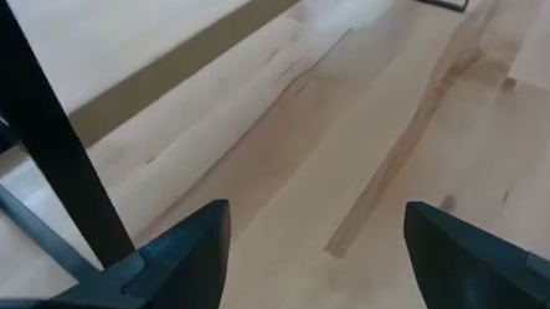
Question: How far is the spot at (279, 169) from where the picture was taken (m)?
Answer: 0.270 m

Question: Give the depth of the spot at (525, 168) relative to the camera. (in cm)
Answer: 26.2 cm

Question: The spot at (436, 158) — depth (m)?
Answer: 0.271 m

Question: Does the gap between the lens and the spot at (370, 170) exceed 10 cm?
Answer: yes

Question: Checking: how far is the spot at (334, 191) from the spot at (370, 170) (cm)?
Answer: 3.1 cm

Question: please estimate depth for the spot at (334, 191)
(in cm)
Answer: 25.5 cm

